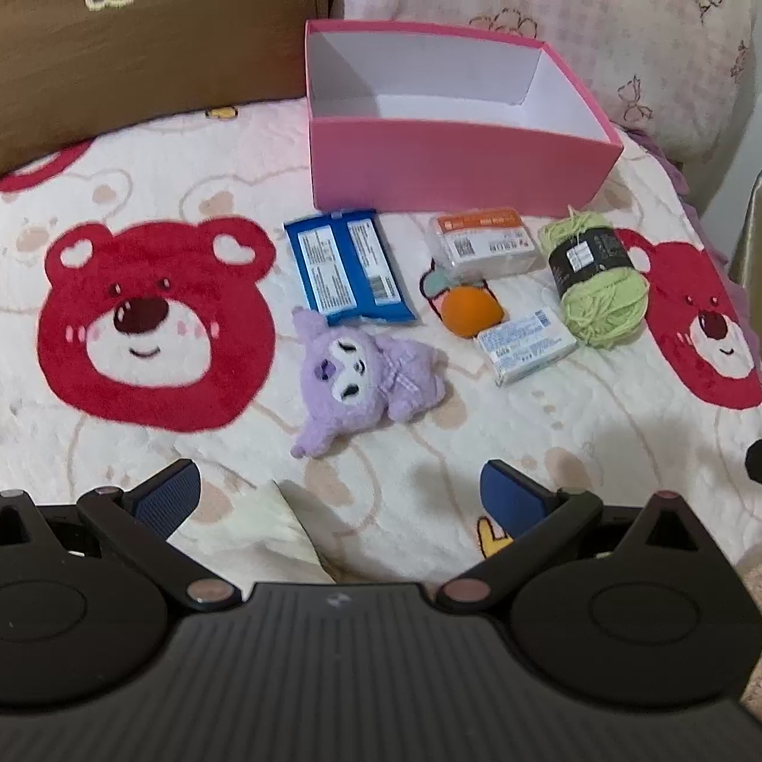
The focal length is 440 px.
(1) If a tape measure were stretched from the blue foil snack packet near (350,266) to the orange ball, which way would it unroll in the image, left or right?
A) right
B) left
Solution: A
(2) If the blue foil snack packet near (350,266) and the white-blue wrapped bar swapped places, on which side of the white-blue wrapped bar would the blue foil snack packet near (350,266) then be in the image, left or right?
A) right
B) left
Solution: A
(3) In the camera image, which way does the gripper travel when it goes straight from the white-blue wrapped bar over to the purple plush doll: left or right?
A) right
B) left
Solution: B
